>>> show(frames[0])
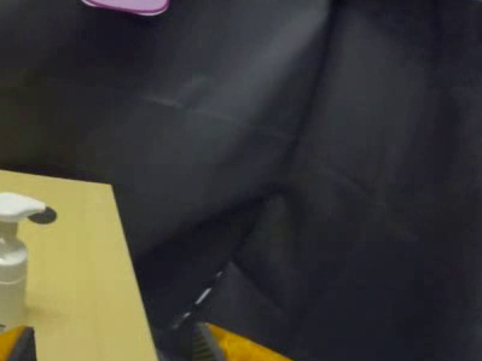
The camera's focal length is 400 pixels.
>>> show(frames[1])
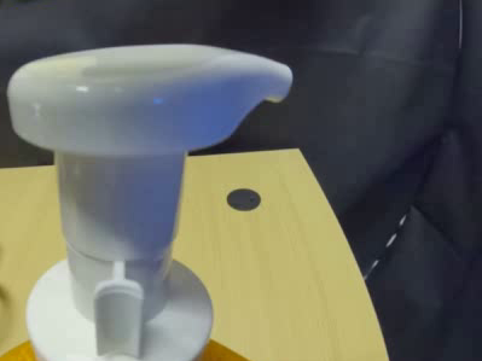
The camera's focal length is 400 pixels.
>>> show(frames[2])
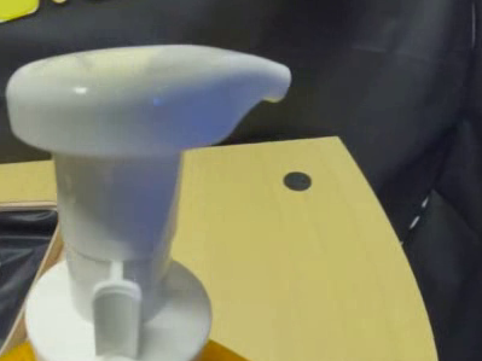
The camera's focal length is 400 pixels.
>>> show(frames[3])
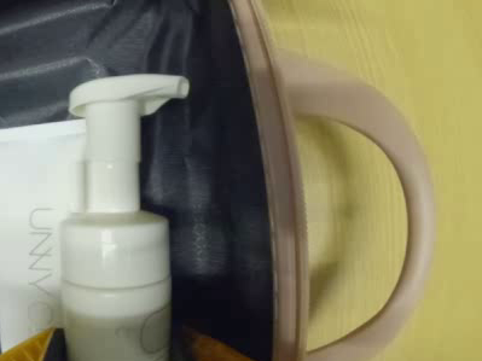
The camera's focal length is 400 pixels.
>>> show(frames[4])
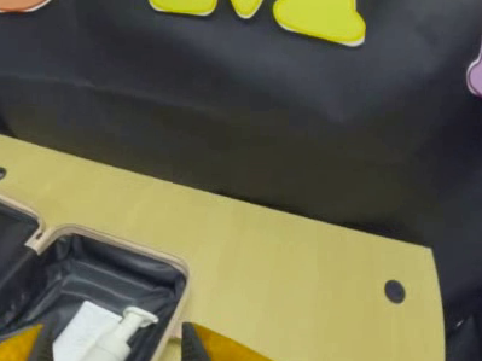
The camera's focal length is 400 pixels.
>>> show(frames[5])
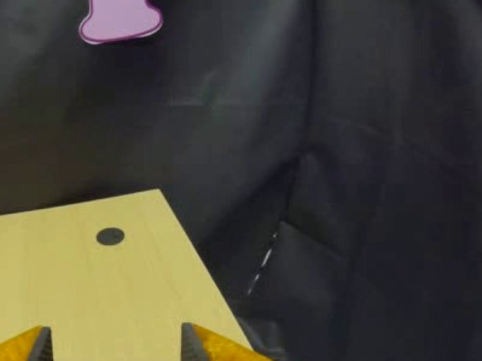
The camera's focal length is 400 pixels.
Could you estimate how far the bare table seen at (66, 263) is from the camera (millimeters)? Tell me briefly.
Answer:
It's roughly 656 mm from the lens.
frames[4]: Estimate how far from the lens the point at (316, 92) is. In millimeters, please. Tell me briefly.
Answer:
Approximately 651 mm.
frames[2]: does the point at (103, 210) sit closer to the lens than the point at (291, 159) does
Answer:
Yes.
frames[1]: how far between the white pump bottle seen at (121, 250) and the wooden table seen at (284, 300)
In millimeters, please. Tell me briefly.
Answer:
Close to 447 mm.
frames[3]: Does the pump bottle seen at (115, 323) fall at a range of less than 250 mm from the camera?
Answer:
Yes.
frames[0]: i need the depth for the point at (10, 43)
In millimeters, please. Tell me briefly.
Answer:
It's 579 mm away.
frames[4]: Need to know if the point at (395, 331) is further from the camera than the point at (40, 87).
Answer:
No.
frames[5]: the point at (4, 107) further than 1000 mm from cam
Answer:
No.
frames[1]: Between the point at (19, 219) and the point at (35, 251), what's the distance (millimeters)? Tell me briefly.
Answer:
It's about 108 mm.
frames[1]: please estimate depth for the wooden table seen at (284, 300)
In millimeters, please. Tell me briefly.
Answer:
It's 479 mm away.
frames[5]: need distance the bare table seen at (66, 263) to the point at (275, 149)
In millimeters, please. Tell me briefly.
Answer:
Somewhere around 590 mm.
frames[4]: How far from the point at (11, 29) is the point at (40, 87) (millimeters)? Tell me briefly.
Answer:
Somewhere around 144 mm.
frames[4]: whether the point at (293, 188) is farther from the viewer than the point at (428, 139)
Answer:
Yes.
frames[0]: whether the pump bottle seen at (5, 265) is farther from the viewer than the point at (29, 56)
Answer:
No.
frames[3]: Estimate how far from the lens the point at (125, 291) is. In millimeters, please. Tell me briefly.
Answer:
110 mm or so.
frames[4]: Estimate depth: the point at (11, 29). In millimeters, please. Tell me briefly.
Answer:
Estimated at 597 mm.
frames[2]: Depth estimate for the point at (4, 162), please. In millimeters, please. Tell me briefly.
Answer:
The depth is 856 mm.
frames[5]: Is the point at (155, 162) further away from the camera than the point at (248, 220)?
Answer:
No.
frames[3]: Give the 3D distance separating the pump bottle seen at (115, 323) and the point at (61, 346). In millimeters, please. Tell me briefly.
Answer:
About 27 mm.
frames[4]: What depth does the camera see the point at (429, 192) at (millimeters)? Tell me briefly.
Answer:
About 727 mm from the camera.
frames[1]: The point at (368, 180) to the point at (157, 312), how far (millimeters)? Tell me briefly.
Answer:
Straight line: 860 mm.
